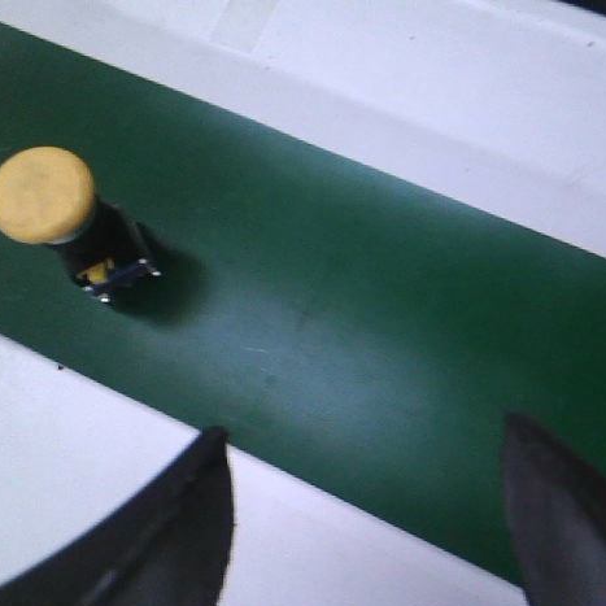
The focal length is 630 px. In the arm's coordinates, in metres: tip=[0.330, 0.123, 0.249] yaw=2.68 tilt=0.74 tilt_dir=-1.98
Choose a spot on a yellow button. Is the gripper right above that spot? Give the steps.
Yellow button: pixel (40, 195)
Going straight down, the gripper lands at: (394, 516)
Gap right in the picture ≈ -0.118 m
Gap up in the picture ≈ 0.110 m
Picture right, in the arm's axes = (cos(yaw), sin(yaw)) = (cos(2.68), sin(2.68)) = (-0.895, 0.445)
Picture up, in the arm's axes = (-sin(yaw), cos(yaw)) = (-0.445, -0.895)
Move = gap right × picture right + gap up × picture up = -0.118 × (-0.895, 0.445) + 0.110 × (-0.445, -0.895) = (0.057, -0.151) m
Goal = tip + move = (0.330, 0.123) + (0.057, -0.151) = (0.387, -0.028) m
Length of the move = √(0.057² + (-0.151)²) = 0.161 m
Lined up (within 0.02 m)? 0.161 ≥ 0.02, so no
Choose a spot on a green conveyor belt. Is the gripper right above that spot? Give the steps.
Green conveyor belt: pixel (343, 314)
Going straight down, the gripper lands at: (394, 516)
Gap right in the picture ≈ -0.018 m
Gap up in the picture ≈ 0.088 m
Picture right, in the arm's axes = (cos(yaw), sin(yaw)) = (cos(2.68), sin(2.68)) = (-0.895, 0.445)
Picture up, in the arm's axes = (-sin(yaw), cos(yaw)) = (-0.445, -0.895)
Move = gap right × picture right + gap up × picture up = -0.018 × (-0.895, 0.445) + 0.088 × (-0.445, -0.895) = (-0.023, -0.087) m
Goal = tip + move = (0.330, 0.123) + (-0.023, -0.087) = (0.307, 0.036) m
Length of the move = √((-0.023)² + (-0.087)²) = 0.090 m
Lined up (within 0.02 m)? 0.090 ≥ 0.02, so no
